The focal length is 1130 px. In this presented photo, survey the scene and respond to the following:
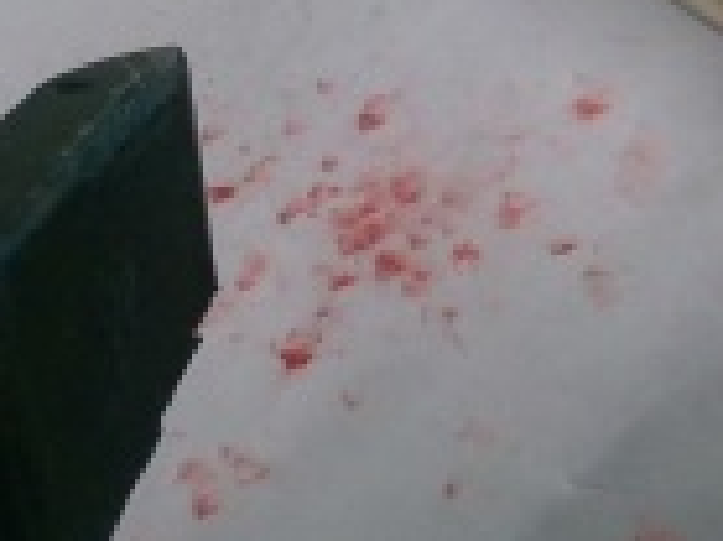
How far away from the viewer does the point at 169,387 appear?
100 millimetres

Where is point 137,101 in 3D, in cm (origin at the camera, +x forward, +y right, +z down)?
(9.7, -1.8, -1.4)

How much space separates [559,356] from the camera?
0.439 ft

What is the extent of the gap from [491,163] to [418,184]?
0.41 inches

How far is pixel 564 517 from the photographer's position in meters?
0.125

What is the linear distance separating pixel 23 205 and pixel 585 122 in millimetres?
85

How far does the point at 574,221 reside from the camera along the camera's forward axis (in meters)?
0.141

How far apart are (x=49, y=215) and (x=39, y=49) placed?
4.95 inches

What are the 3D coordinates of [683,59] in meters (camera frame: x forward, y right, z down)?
(0.145, 0.043, -0.028)

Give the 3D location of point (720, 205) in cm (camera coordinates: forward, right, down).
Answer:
(13.3, 4.4, -0.8)

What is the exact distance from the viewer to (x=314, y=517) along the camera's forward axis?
0.138m

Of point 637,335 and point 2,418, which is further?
point 637,335

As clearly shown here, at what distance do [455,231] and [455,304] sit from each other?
10 millimetres

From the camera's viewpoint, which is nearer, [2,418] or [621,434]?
[2,418]

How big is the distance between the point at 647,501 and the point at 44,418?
0.068 meters

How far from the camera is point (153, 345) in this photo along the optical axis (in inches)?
3.82

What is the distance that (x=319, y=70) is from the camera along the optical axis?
171 mm

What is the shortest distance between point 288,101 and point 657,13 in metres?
0.056

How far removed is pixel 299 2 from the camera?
0.179 meters

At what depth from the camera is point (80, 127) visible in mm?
92

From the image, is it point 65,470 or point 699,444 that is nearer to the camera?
point 65,470
